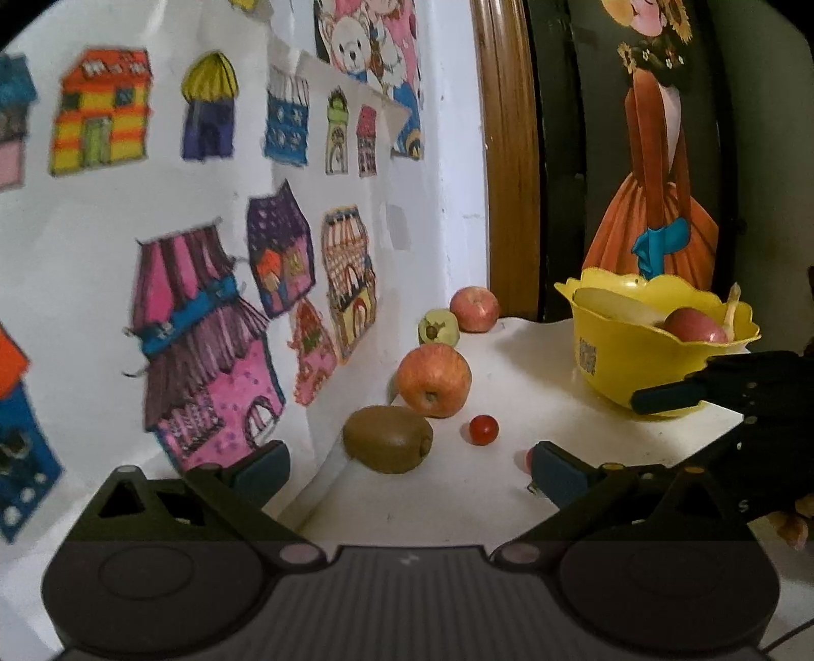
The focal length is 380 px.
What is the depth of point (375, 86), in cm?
28.0
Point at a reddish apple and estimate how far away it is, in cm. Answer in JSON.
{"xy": [688, 324], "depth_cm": 25.3}
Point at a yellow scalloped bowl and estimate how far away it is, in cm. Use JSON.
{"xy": [623, 359], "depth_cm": 27.8}
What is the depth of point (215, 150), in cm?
13.0
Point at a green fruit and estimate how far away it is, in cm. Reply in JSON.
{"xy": [439, 324], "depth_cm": 44.5}
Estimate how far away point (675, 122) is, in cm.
66.4
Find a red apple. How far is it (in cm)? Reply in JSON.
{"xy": [433, 377], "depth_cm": 31.3}
